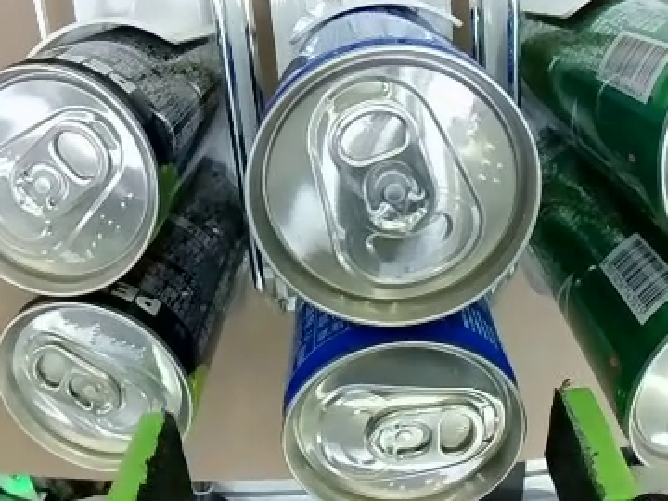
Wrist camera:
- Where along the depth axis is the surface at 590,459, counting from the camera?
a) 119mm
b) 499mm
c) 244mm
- a) 119mm
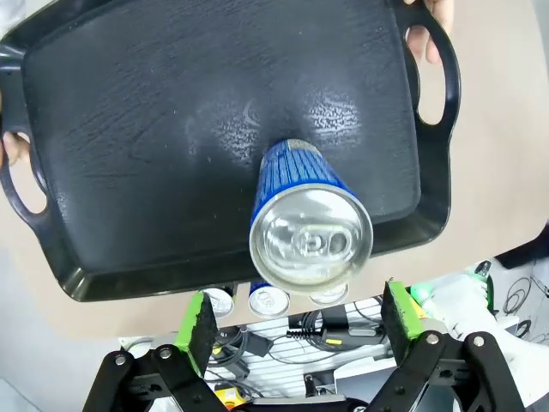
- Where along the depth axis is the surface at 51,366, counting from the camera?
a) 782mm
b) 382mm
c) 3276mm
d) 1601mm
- d) 1601mm
